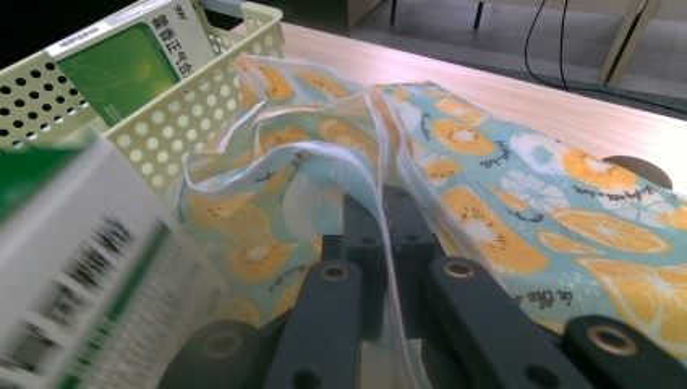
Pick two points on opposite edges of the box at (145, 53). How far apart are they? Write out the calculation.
Actual span ~ 13.5 cm
Edge pixels: (78, 87), (199, 26)
Apparent span = sqrt((199 - 78)**2 + (87 - 26)**2) = 136 px
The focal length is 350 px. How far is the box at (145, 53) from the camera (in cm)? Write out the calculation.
Depth = focal length * actual span / apparent span = 350 * 13.5 / 136 = 34.7 cm
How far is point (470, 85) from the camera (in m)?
0.36
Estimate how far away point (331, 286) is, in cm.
6.8
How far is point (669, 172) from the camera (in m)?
0.26
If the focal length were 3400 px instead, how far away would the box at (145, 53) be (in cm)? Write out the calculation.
Depth = focal length * actual span / apparent span = 3400 * 13.5 / 136 = 337.5 cm
